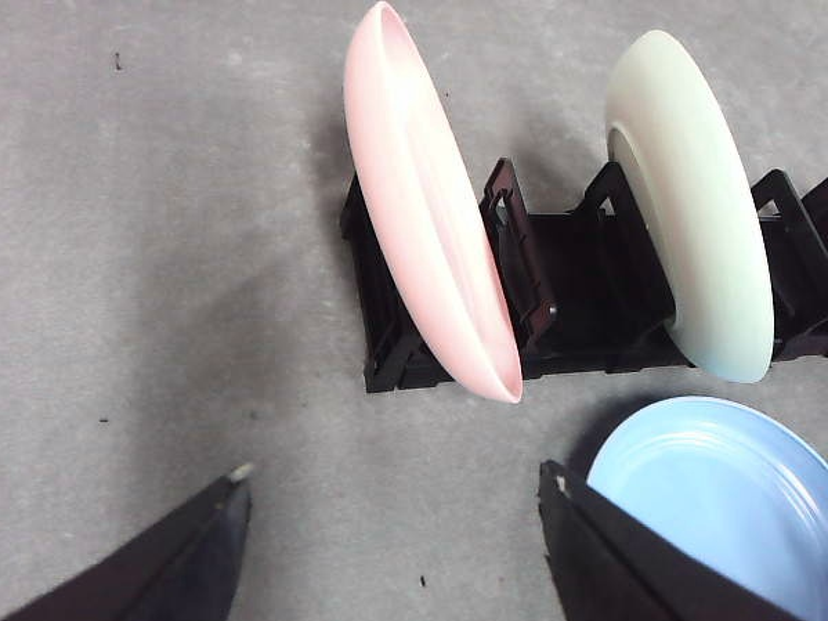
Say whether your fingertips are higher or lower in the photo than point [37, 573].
Higher

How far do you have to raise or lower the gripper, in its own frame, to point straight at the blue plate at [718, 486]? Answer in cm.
15 cm down

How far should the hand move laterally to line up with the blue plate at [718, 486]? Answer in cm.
19 cm to the right

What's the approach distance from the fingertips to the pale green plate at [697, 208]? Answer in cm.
~17 cm

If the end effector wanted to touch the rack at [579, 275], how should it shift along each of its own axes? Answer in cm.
12 cm to the right, 4 cm down, 30 cm forward

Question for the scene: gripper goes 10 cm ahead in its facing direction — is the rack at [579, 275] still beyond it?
Yes

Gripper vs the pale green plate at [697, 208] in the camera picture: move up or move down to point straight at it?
Up

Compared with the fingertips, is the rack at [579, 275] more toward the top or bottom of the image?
Top

